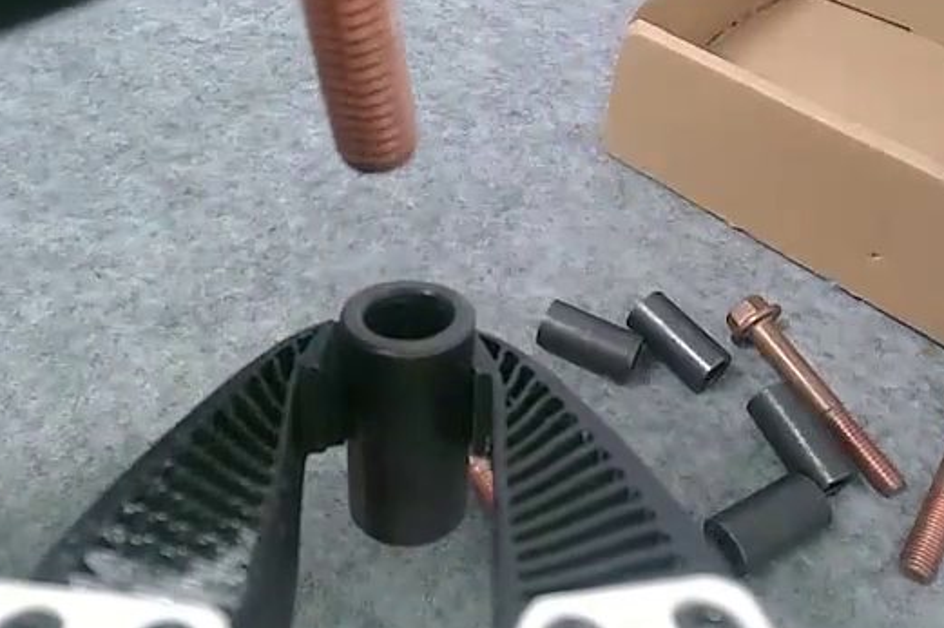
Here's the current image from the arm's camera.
(1) Turn this picture through a half turn: is the cardboard box at 816,84 then on the right or left of it?
(A) right
(B) left
Solution: (B)
(2) Rotate the picture 90 degrees anticlockwise: which edge, bottom or top, is the black cylindrical metal sleeve at 810,453 now closer to?
(A) bottom
(B) top
Solution: (B)
(3) After rotating the image 180 degrees, would the bolt at 754,317 be shown lower than the black cylindrical metal sleeve at 810,453?
(A) no
(B) yes
Solution: (B)
